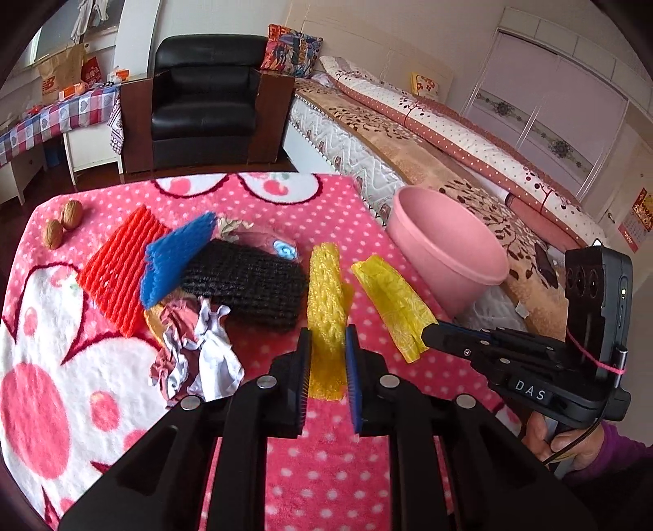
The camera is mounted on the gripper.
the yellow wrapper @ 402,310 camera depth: 188 mm
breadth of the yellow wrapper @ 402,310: 34 mm
